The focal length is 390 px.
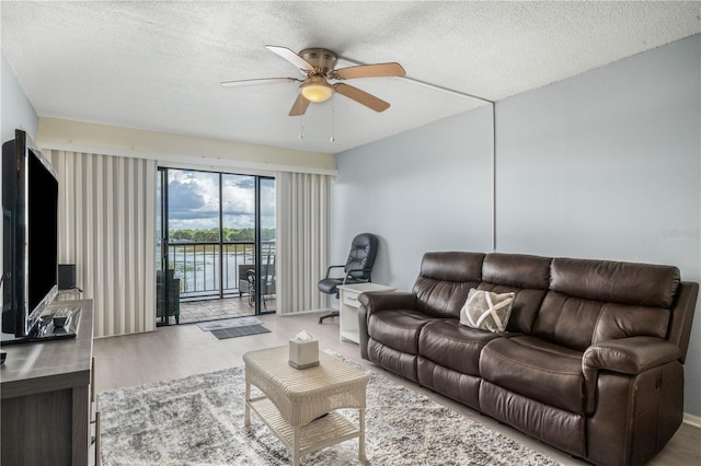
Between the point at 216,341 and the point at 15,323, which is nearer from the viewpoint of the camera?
the point at 15,323

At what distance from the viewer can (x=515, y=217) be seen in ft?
11.6

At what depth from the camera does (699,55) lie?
245cm

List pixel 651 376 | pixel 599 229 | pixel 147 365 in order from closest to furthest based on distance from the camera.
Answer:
pixel 651 376 → pixel 599 229 → pixel 147 365

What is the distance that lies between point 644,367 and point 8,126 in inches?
165

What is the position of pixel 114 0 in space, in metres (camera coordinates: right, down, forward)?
(-1.23, -1.22, 2.04)

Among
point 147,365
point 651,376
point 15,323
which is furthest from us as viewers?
point 147,365

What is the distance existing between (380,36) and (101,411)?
3052mm

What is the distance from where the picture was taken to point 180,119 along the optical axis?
425cm

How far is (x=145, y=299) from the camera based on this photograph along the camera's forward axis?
4.70m

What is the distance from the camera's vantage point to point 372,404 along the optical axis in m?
2.77

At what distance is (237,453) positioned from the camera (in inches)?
84.4

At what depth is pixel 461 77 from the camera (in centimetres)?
312

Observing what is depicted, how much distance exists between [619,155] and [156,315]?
507 cm

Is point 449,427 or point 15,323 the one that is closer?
point 15,323

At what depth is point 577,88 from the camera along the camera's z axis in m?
3.07

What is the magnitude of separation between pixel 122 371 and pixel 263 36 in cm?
298

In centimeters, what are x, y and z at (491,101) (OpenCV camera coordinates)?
(134, -125, 370)

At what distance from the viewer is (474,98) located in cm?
361

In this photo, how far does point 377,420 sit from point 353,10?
247 centimetres

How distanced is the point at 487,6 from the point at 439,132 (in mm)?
2187

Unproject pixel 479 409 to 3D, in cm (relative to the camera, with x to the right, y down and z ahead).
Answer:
(85, 117, 257)

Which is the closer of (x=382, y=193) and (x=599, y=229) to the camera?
(x=599, y=229)
